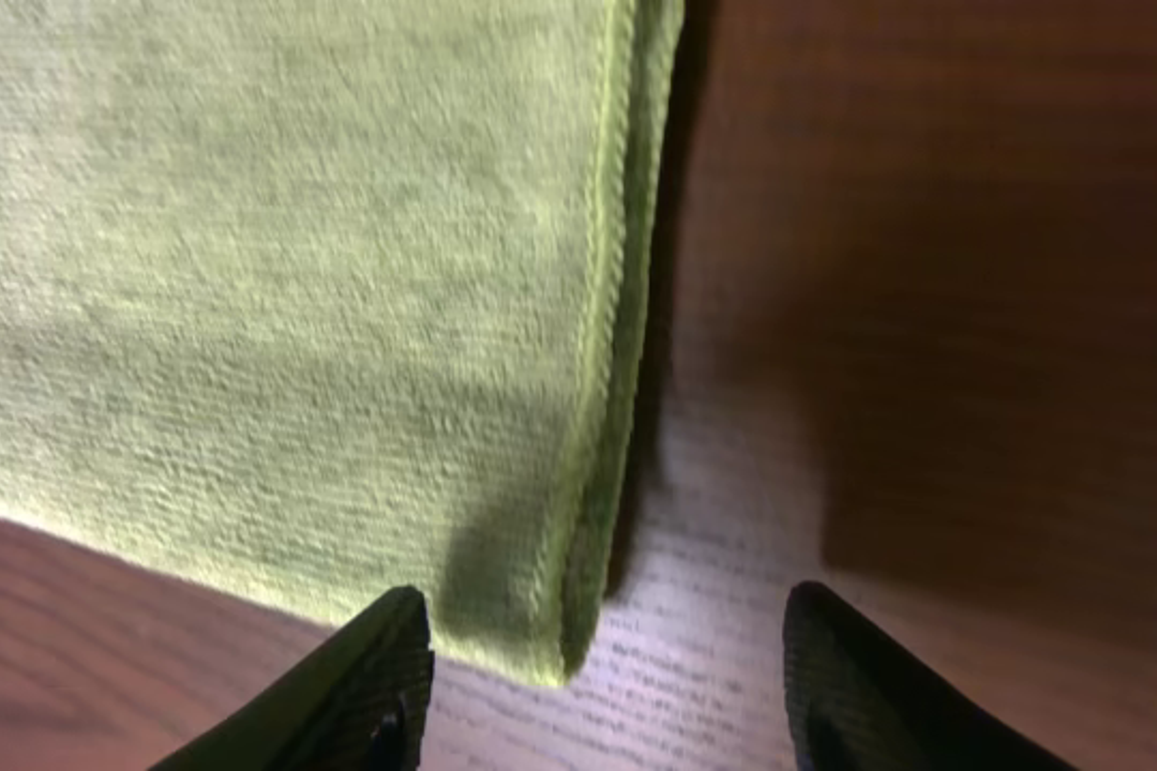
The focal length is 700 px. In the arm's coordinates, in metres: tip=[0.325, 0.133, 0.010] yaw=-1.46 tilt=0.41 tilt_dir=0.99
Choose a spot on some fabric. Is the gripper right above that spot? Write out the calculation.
Fabric: pixel (288, 204)
Spot straight below the gripper: (638, 571)
Error right in the picture ≈ -0.063 m
Error up in the picture ≈ 0.060 m
Picture right, in the arm's axes = (cos(yaw), sin(yaw)) = (cos(-1.46), sin(-1.46)) = (0.111, -0.994)
Picture up, in the arm's axes = (-sin(yaw), cos(yaw)) = (0.994, 0.111)
Move = error right * picture right + error up * picture up = -0.063 * (0.111, -0.994) + 0.060 * (0.994, 0.111) = (0.053, 0.069) m
Goal = tip + move = (0.325, 0.133) + (0.053, 0.069) = (0.378, 0.202) m
Distance to move = sqrt(0.053^2 + 0.069^2) = 0.087 m
Lined up (within 0.02 m)? 0.087 >= 0.02, so no
